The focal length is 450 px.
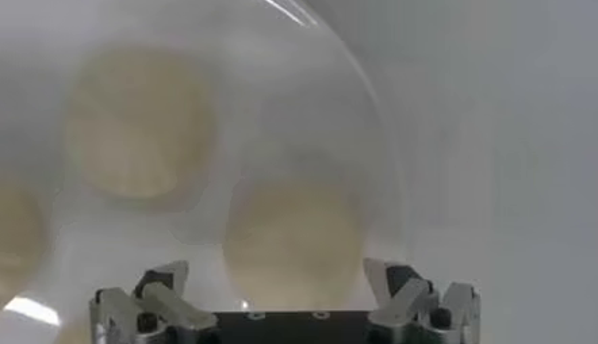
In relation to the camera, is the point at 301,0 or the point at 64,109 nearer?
the point at 64,109

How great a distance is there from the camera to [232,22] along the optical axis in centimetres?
25.6

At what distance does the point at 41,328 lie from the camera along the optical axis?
233 mm

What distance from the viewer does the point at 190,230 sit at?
25.7 centimetres

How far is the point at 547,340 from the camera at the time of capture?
0.346 meters

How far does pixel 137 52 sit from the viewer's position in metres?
0.243

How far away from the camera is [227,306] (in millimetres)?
265

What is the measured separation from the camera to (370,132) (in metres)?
0.288

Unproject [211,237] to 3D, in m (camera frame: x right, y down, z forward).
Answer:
(-0.052, 0.039, 0.261)

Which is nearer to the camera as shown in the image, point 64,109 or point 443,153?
point 64,109

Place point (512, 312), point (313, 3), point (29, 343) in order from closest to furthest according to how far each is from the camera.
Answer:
point (29, 343) < point (313, 3) < point (512, 312)

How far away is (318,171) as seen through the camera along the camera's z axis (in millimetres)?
280

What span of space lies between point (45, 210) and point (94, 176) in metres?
0.031

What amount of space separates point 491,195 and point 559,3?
0.153m

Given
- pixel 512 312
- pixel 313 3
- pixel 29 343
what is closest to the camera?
pixel 29 343

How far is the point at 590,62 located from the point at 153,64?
0.323 metres

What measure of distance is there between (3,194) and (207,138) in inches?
4.45

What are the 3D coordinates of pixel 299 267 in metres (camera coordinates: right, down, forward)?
(0.000, 0.059, 0.279)

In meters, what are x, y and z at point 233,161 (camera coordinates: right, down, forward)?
(-0.039, -0.006, 0.263)

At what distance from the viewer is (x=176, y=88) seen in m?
0.251

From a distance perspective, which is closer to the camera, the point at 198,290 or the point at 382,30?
the point at 198,290

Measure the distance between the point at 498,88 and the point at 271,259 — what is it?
203 mm

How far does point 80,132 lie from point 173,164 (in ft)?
0.176
